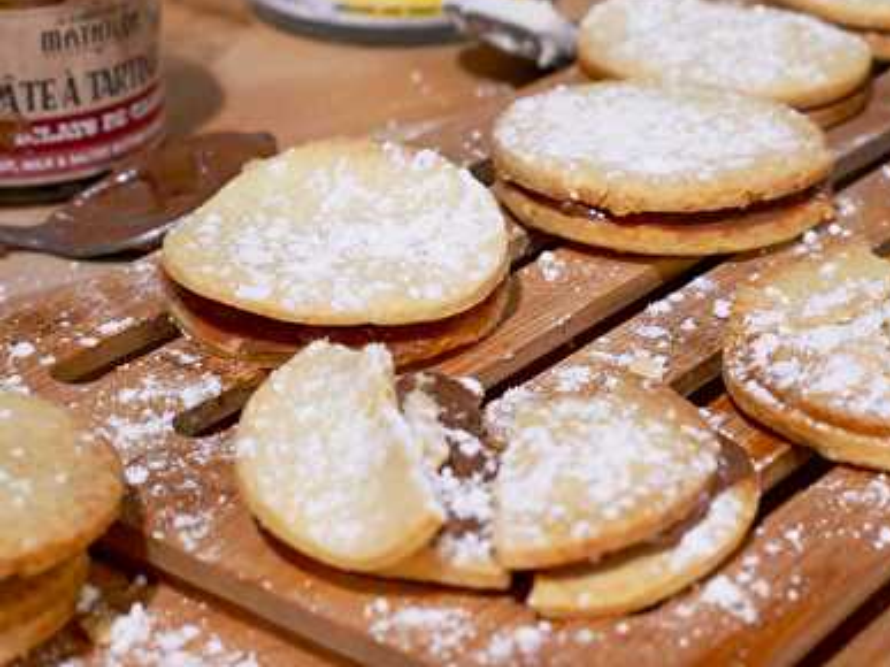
- If I'm looking through this camera, how far away is the cookie sandwich with filling visible @ (343, 254), in centimeters? A rough figure will do.
= 50
- dist pixel (803, 316) to the cookie sandwich with filling visible @ (343, 254), in centimeters? A rough figure will do.
= 9
- What depth would a depth sensor at the camera report for pixel (803, 316), in centimeters? A rough figure will do.
= 49
- Work out which of pixel (3, 493) and pixel (178, 162) is closer to the camera.
= pixel (3, 493)
- please estimate depth for pixel (63, 311)
(Unit: centimeters) A rough figure will do.
= 52
